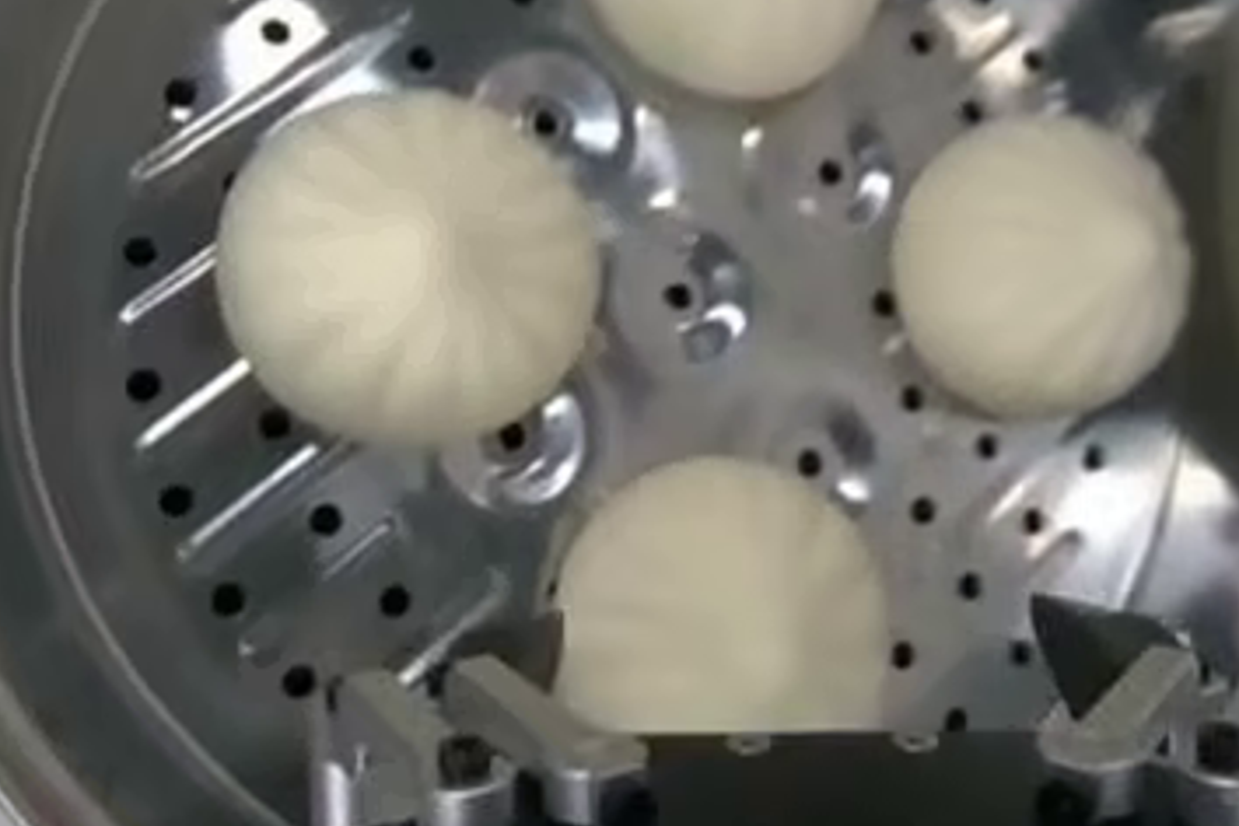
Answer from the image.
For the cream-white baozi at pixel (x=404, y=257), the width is 69 millimetres.
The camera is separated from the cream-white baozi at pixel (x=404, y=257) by 204 millimetres.
